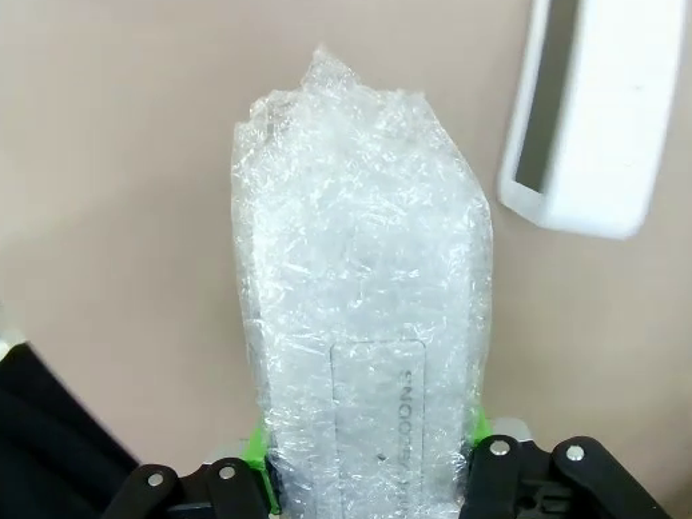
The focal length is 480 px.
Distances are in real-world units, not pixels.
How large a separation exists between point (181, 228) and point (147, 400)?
0.129 meters

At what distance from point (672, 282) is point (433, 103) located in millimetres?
197

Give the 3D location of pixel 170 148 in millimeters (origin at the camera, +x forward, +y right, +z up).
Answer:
(248, -96, 61)

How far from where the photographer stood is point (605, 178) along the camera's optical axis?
17.8 centimetres

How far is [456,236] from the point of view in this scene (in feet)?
0.312

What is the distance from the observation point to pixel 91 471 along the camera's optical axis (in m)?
0.339

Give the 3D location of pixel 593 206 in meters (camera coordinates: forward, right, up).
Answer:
(0.182, 0.103, 0.022)

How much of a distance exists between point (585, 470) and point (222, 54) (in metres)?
0.239

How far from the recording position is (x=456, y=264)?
97 millimetres

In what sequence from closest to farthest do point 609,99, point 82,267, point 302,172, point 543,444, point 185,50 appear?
1. point 302,172
2. point 609,99
3. point 185,50
4. point 82,267
5. point 543,444

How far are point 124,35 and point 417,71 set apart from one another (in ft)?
0.525

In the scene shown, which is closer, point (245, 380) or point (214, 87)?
point (214, 87)

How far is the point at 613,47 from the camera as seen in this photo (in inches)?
6.24

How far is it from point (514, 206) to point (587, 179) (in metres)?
0.046

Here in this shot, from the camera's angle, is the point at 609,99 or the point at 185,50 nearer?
the point at 609,99

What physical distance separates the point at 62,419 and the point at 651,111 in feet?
1.516

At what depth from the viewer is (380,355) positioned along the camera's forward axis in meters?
0.102

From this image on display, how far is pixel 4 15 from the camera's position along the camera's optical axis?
0.219 m

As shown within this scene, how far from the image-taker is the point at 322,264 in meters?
0.097

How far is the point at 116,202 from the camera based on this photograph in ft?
0.849

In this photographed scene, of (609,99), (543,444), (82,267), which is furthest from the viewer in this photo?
(543,444)

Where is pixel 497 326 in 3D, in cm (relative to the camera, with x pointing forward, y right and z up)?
(27.9, 9.1, -4.0)
